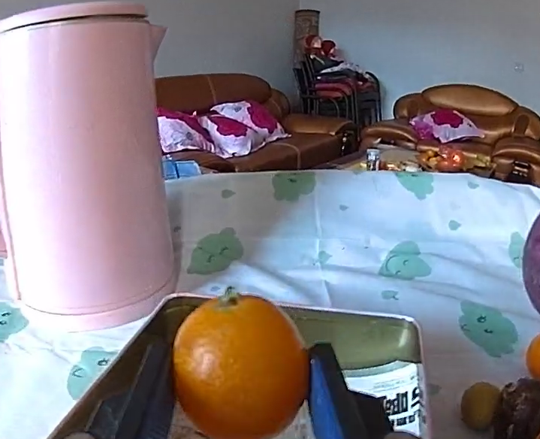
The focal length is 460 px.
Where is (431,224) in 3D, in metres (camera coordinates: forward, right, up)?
(0.450, 0.165, -0.004)

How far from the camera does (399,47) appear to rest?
4.160m

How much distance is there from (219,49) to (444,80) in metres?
2.124

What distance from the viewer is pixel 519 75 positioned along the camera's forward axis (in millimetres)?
3666

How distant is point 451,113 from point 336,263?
347.5 centimetres

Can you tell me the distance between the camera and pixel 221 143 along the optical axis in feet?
8.715

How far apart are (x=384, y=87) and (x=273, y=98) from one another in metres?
1.269

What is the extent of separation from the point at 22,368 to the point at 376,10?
4643 mm

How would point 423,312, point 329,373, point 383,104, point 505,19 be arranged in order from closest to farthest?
1. point 329,373
2. point 423,312
3. point 505,19
4. point 383,104

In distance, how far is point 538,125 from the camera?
3341mm

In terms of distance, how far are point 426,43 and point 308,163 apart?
6.885 feet

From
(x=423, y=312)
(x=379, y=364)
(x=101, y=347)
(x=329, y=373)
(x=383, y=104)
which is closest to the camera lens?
(x=329, y=373)

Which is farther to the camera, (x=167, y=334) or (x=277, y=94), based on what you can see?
(x=277, y=94)

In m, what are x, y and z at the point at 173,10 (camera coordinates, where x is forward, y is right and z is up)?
(3.114, -0.691, 1.562)

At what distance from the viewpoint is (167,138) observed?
2.411 metres

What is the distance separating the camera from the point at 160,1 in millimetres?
2992

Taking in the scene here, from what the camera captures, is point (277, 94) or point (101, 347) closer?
point (101, 347)

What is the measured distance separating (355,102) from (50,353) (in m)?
4.022

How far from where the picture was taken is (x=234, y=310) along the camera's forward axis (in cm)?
11.1

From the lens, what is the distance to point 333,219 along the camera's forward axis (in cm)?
44.6

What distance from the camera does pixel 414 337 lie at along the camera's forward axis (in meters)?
0.233

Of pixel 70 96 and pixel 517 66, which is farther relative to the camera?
pixel 517 66

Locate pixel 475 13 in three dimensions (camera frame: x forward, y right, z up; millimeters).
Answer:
(3706, 1945, 1942)
